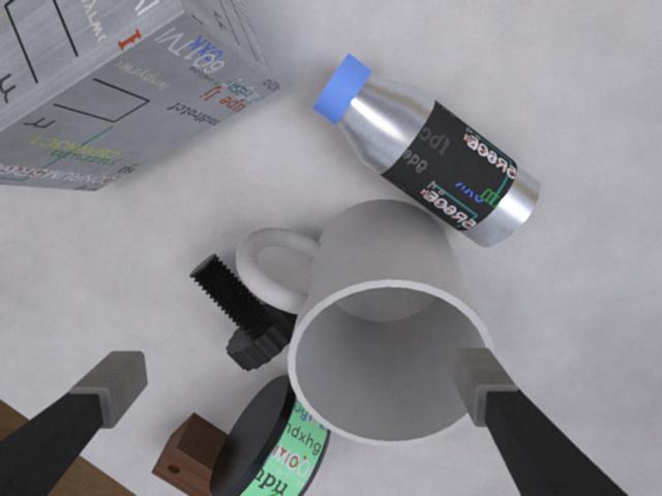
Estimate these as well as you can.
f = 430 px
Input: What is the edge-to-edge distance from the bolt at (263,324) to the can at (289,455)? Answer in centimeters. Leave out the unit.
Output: 2.7
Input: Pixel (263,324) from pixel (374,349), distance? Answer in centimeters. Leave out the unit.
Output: 6.5
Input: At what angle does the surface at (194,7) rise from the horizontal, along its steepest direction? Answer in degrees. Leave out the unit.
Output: 90
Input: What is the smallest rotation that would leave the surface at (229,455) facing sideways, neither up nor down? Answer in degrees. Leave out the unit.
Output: 0
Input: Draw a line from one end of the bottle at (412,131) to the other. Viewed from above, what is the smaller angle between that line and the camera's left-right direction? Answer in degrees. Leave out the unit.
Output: 35
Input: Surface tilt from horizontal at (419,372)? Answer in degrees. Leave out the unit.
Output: 90
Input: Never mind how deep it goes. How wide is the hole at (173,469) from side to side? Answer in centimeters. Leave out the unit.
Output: 0.9
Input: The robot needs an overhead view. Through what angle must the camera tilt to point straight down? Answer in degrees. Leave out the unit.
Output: 24
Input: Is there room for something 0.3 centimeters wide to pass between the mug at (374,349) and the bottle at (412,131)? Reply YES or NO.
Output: YES
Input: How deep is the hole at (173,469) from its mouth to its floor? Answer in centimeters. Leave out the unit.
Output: 0.4
